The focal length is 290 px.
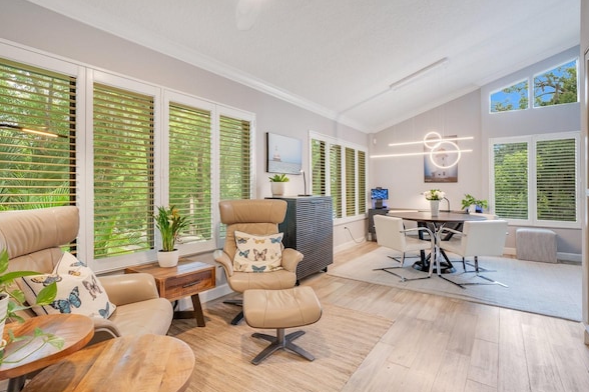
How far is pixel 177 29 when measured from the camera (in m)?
2.69

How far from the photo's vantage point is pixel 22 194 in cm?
201

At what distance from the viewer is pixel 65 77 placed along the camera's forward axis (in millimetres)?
2247

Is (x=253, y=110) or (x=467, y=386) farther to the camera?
(x=253, y=110)

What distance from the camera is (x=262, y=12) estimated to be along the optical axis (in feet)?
8.95

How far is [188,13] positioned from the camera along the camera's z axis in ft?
8.25

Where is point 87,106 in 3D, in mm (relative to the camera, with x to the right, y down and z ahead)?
(-1681, -727, 2334)

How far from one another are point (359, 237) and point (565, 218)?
366 cm

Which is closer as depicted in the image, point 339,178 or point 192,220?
point 192,220

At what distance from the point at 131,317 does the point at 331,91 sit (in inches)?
163

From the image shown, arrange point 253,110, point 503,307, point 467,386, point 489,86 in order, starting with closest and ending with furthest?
point 467,386 → point 503,307 → point 253,110 → point 489,86

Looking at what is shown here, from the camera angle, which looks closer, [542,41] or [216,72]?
[216,72]

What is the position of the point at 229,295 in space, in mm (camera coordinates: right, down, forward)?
(-793, 1217, 3554)

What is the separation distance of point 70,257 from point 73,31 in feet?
5.79

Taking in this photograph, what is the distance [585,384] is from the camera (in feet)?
6.30

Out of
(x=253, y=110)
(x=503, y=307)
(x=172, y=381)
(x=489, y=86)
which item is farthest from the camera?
(x=489, y=86)

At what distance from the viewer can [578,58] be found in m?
5.11

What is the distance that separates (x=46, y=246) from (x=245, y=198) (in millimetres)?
2222

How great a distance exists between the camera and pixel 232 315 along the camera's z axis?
9.72 ft

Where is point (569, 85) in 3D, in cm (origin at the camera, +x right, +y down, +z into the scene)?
(489, -197, 530)

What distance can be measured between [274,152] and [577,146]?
525cm

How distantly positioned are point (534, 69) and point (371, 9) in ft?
14.8

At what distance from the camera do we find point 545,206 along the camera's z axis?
546 centimetres
